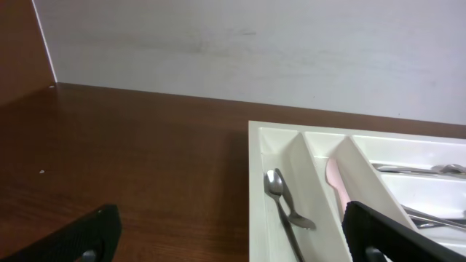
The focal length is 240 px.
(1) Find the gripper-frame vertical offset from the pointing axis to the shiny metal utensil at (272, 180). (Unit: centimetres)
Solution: 14.7 down
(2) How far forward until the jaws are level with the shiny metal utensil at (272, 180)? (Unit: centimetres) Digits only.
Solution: 21.2
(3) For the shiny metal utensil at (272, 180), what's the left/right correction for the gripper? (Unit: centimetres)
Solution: 5.7 to the right
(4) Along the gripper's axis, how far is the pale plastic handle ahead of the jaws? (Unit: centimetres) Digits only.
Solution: 24.4
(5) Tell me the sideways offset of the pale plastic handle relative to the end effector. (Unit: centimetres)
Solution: 15.9 to the right
